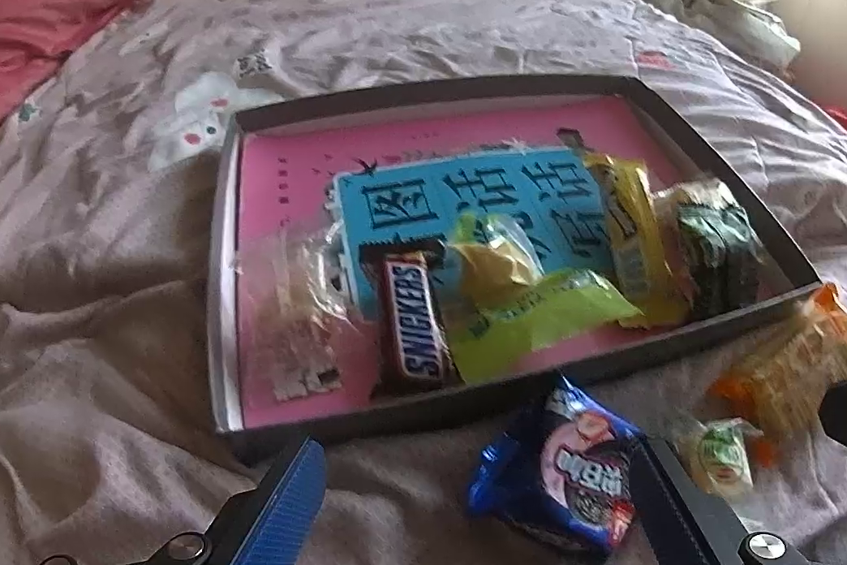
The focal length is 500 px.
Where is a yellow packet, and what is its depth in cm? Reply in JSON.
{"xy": [647, 286], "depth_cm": 23.1}
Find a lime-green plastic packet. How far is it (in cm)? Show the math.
Position in the image: (566, 304)
Edges: (452, 356), (612, 285)
Apparent span = sqrt((612 - 452)**2 + (356 - 285)**2) = 175 px
Real span ~ 7.5 cm
Depth = focal length * real span / apparent span = 500 * 7.5 / 175 = 21.4 cm
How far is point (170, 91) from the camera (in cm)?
34.5
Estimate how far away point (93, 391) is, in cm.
18.6
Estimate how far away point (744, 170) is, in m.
0.330
